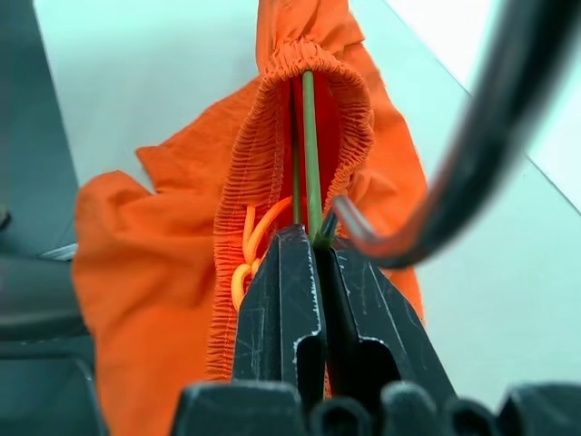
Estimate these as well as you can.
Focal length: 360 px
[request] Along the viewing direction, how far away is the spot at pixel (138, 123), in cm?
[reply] It's 30.7 cm away.
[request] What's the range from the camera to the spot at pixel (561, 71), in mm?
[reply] It's 46 mm away.
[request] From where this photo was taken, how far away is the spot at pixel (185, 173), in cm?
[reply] Maybe 26.5 cm.
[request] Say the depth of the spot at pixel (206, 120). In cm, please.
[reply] I'd say 28.7 cm.
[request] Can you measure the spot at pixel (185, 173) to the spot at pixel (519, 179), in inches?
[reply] It comes to 11.5 in.
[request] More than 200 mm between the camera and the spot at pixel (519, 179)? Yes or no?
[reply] Yes
